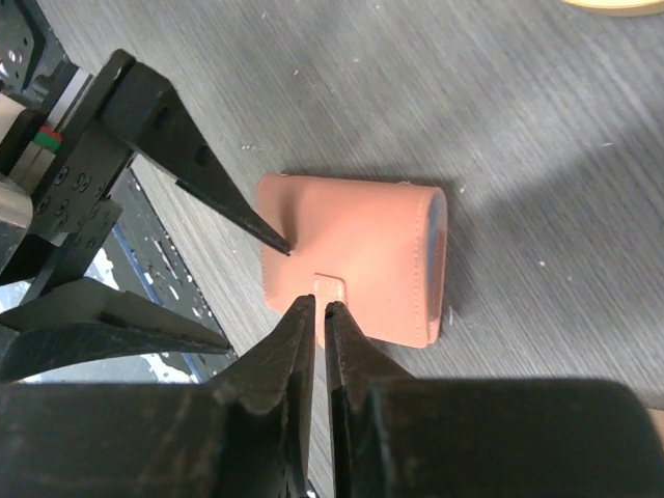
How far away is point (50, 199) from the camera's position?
5.16 inches

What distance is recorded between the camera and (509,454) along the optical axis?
31 millimetres

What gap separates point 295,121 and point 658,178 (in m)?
0.162

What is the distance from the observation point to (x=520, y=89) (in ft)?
0.560

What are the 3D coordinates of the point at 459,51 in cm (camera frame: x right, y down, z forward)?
(5.1, -7.9, 17.9)

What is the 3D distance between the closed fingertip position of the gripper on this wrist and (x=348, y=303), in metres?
0.067

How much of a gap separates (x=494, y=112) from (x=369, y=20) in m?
0.069

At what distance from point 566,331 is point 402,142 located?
0.353 feet

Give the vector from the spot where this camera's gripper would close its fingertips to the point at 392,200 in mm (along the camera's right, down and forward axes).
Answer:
(30, -40, 43)

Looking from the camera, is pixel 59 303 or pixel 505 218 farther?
pixel 505 218

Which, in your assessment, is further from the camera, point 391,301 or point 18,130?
point 391,301

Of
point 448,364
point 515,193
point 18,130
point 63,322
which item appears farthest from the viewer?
point 448,364

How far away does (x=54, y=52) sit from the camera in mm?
359

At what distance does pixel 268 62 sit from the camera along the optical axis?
0.237 meters

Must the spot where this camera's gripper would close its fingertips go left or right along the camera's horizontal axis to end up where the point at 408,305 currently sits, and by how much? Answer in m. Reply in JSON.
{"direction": "right", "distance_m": 0.038}

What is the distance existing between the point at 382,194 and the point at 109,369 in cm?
41.0

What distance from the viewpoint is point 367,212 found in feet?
0.652

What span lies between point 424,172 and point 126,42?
0.761 ft

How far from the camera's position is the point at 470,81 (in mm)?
180

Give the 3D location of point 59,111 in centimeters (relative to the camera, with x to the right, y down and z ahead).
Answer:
(-8.0, -4.0, 13.0)

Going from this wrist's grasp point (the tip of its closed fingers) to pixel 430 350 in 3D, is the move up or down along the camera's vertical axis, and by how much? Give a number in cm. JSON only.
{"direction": "down", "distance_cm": 3.2}

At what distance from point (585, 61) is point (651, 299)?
0.089 meters

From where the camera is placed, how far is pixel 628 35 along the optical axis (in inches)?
5.79

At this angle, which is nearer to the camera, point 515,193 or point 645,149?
point 645,149

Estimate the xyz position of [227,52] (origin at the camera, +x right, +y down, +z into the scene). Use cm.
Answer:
(-5.8, -11.0, 25.1)

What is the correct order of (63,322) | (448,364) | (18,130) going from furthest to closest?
(448,364), (63,322), (18,130)

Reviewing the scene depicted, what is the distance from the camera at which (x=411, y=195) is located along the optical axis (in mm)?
187
